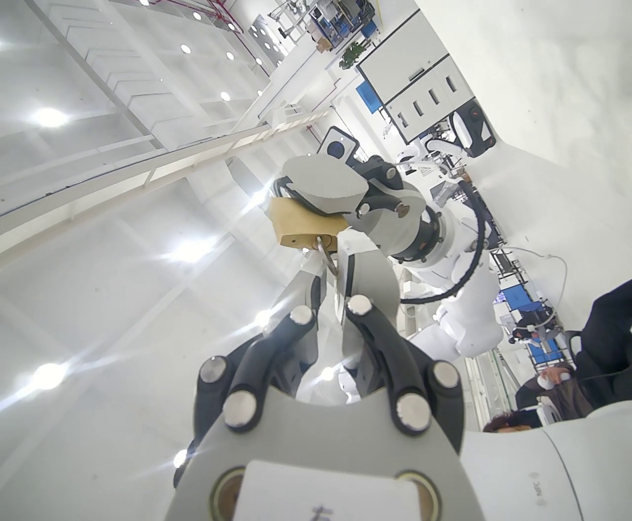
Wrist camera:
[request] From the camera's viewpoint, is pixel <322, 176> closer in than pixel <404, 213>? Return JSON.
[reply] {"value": true}
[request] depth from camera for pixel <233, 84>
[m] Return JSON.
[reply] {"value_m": 4.47}
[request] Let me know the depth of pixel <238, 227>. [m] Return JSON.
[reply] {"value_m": 3.29}
